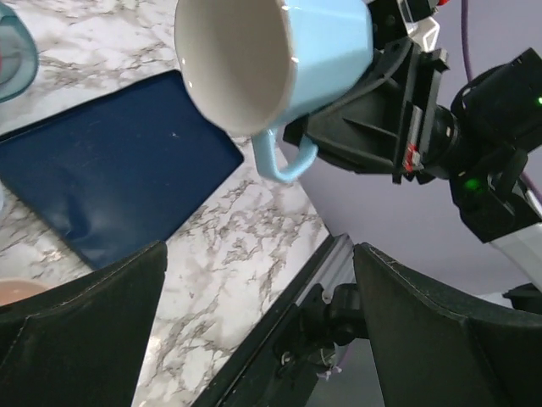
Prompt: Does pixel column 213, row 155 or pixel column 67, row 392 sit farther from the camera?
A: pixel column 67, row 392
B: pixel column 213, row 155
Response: B

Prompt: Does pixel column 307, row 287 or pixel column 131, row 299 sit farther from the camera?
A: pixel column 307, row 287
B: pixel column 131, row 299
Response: A

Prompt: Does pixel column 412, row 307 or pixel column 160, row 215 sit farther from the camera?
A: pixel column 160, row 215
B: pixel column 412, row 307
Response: A

